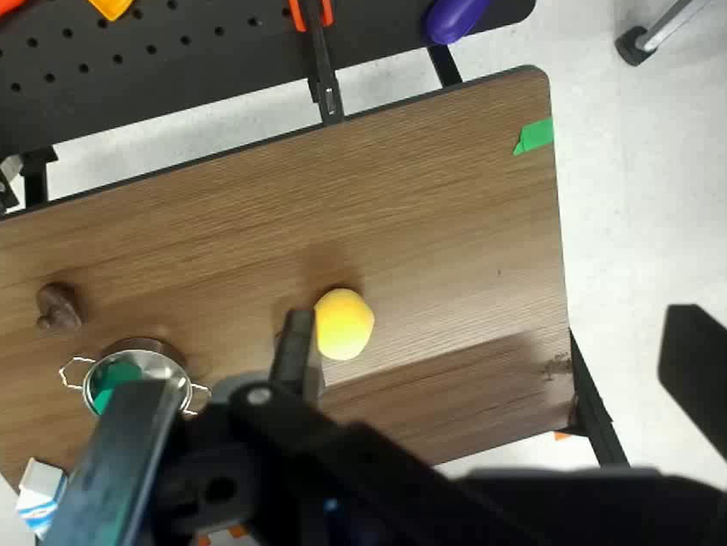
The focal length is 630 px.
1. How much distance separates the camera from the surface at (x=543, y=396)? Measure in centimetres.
73.6 cm
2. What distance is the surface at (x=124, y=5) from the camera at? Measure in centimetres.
43.6 cm
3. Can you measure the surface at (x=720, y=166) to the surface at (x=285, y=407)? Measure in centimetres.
151.4 cm
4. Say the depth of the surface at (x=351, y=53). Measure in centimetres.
50.5 cm
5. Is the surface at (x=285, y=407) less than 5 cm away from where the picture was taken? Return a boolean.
false
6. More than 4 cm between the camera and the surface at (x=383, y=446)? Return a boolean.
true
